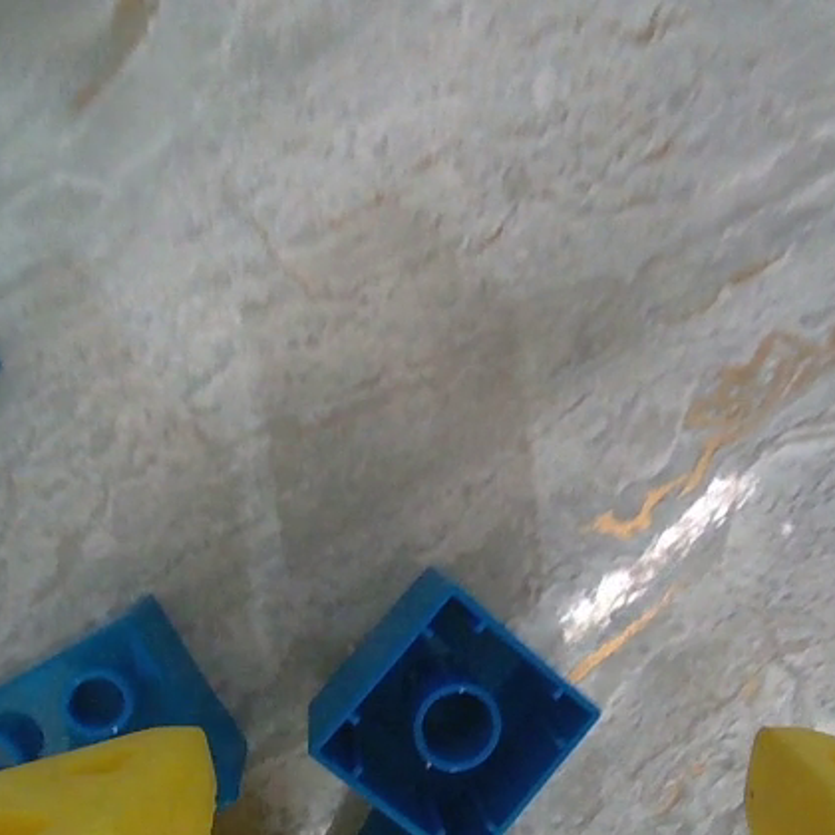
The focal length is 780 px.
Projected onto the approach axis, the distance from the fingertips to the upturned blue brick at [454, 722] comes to 0.026 m.
